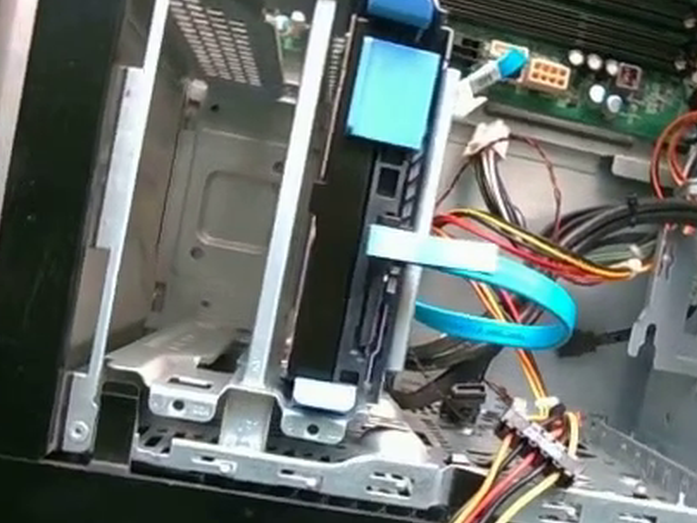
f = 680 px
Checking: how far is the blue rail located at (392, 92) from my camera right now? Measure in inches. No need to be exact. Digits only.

7

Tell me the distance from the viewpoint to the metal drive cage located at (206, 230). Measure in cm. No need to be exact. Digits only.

33

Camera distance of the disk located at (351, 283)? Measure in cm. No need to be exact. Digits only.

19

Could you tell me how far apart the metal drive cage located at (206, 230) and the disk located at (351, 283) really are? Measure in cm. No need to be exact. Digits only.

16

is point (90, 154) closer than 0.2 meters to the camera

Yep

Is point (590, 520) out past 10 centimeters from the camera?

Yep

